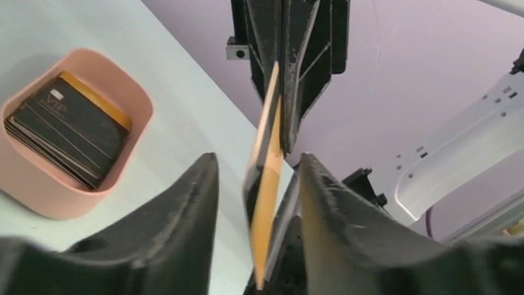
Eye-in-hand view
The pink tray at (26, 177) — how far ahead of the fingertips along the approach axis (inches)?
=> 2.7 inches
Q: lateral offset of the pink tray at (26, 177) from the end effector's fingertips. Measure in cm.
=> left 16.1 centimeters
